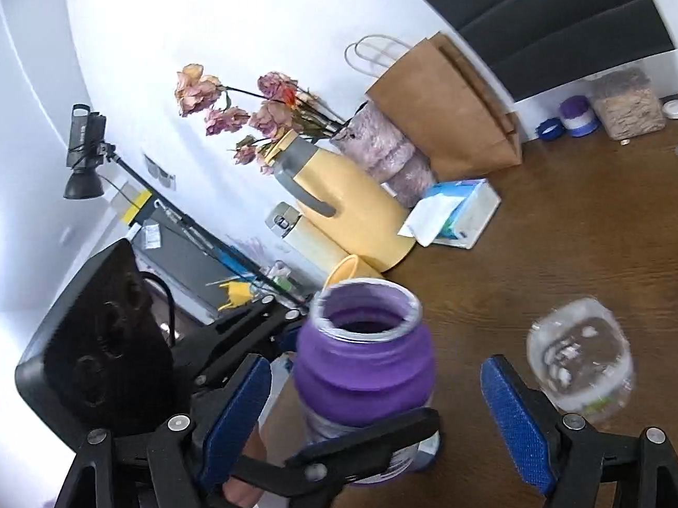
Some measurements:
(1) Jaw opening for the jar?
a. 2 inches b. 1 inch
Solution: a. 2 inches
